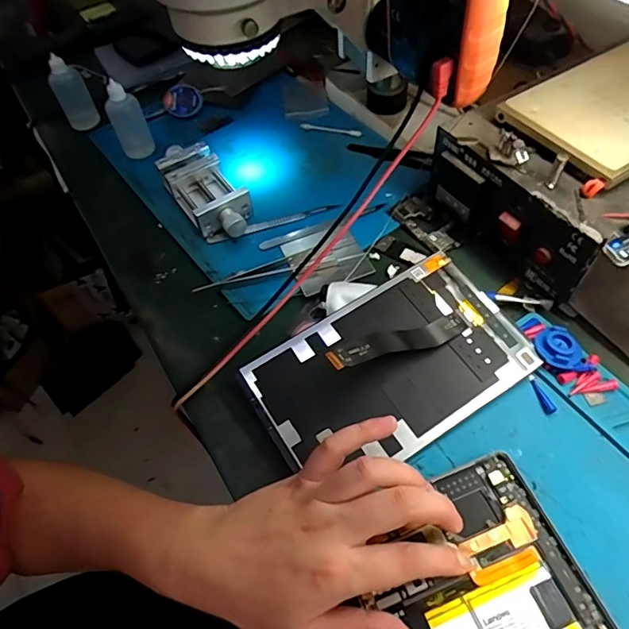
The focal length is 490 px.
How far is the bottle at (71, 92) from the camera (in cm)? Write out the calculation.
Edge pixels: (51, 53), (91, 129)
Physical size ≈ 10.4 cm
Apparent size = sqrt((91 - 51)^2 + (129 - 53)^2) = 86 px
Depth = focal length * physical size / apparent size = 490 * 10.4 / 86 = 59.3 cm
